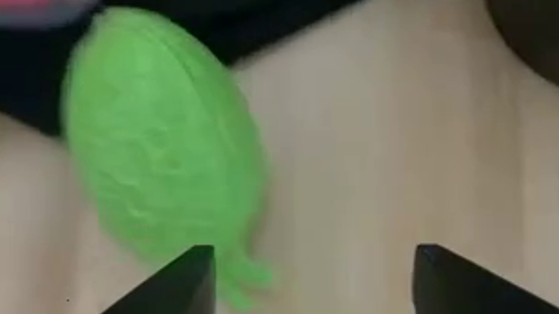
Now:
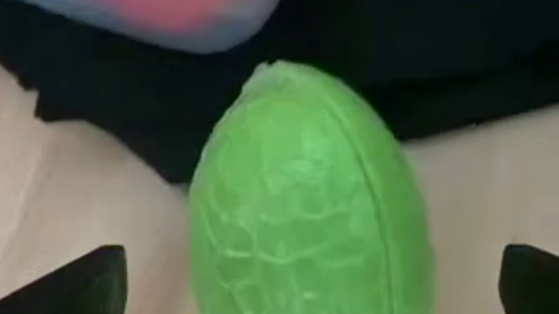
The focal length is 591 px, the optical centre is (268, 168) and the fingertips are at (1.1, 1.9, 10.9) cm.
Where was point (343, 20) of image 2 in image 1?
out of view
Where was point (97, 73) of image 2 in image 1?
out of view
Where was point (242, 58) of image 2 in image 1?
[83, 22]
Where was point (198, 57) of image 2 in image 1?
[48, 32]
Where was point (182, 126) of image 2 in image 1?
[48, 87]
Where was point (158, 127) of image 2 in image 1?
[27, 93]
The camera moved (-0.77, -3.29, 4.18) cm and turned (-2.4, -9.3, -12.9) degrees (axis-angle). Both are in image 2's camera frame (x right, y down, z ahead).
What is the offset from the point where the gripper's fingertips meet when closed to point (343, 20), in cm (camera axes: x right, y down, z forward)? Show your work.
Match in image 1: out of view, so can't triangulate
Depth ≈ 14.5 cm
Right of the camera = (x - centre x) · depth / focal length = (343 - 268) · 14.5 / 591 = 1.8 cm
Down from the camera = (y - centre y) · depth / focal length = (20 - 168) · 14.5 / 591 = -3.6 cm
From the fingertips = (right, down, depth) - fingertips = (1.8, -3.6, 14.5) - (1.1, 1.9, 10.9) = (0.7, -5.5, 3.6) cm
Between the fingers? no
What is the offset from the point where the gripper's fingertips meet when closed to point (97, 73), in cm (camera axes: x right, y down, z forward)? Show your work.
Match in image 1: out of view, so can't triangulate
Depth ≈ 14.8 cm
Right of the camera = (x - centre x) · depth / focal length = (97 - 268) · 14.8 / 591 = -4.3 cm
Down from the camera = (y - centre y) · depth / focal length = (73 - 168) · 14.8 / 591 = -2.4 cm
From the fingertips = (right, down, depth) - fingertips = (-4.3, -2.4, 14.8) - (1.1, 1.9, 10.9) = (-5.4, -4.3, 3.9) cm
Between the fingers? no
